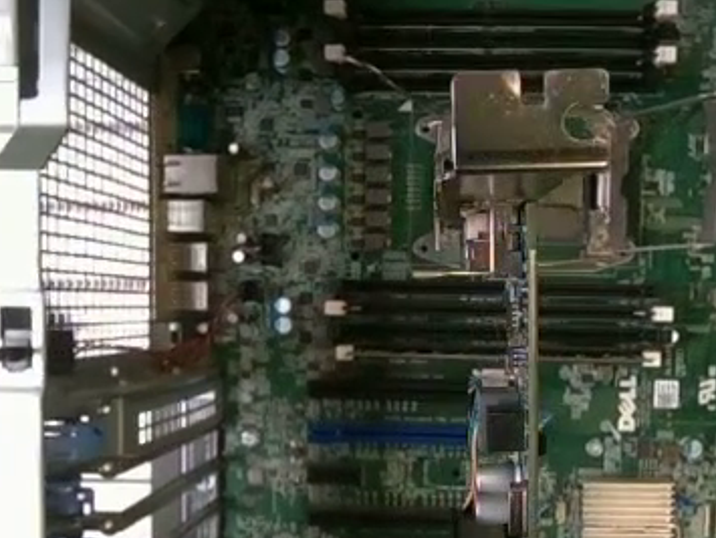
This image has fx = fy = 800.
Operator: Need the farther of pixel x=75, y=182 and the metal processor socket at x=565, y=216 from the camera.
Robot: Farther: the metal processor socket at x=565, y=216
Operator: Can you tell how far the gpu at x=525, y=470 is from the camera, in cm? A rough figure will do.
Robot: I'd say 14 centimeters.
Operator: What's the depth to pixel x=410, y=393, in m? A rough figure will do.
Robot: It's 0.37 meters away.
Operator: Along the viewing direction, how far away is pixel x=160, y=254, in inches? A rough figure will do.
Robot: Depth: 14 inches.
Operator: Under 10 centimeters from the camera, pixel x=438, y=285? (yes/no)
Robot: no
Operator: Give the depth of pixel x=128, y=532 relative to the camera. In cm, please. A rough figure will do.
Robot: 29 centimeters.
